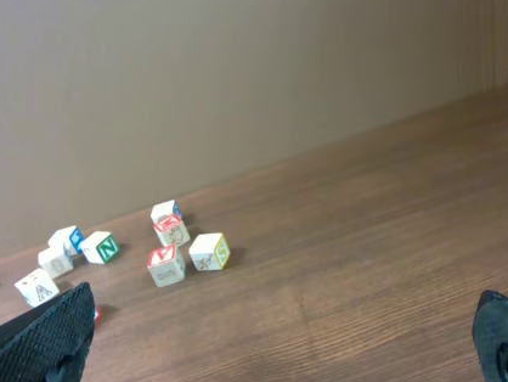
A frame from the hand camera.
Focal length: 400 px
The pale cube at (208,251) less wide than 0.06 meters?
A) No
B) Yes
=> B
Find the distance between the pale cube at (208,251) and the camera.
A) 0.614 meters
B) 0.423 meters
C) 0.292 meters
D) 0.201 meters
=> B
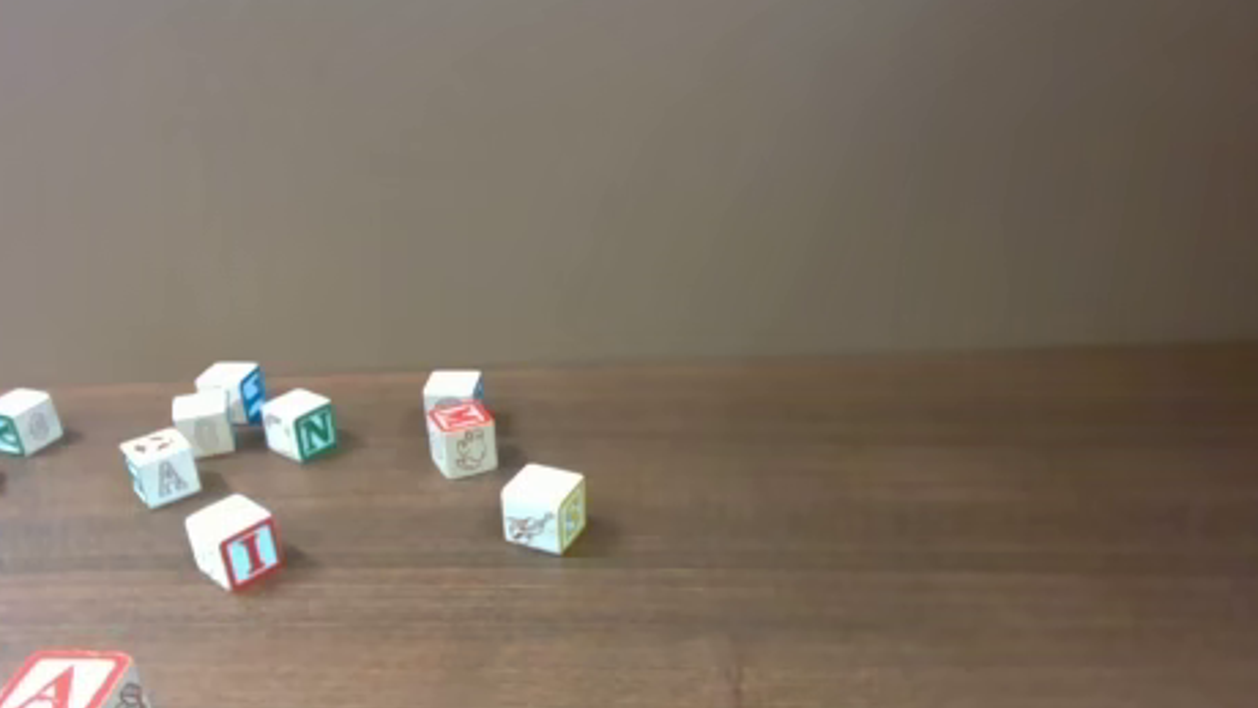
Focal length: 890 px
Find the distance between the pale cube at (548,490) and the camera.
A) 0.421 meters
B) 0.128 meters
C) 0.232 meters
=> A
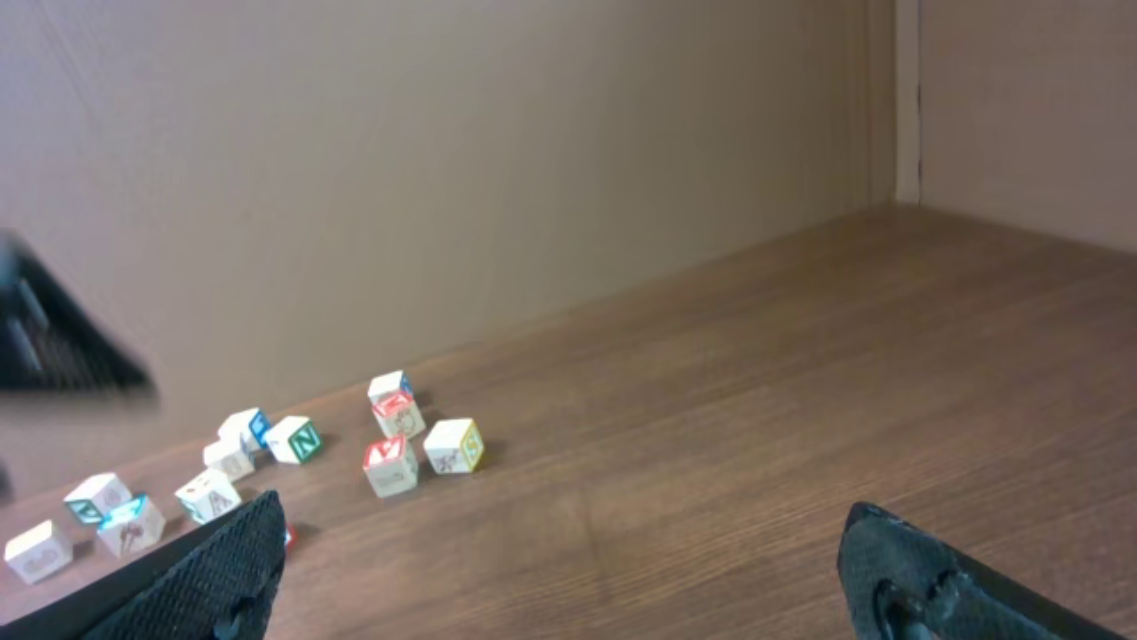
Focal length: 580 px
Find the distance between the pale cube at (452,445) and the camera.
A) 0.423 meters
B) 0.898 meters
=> A
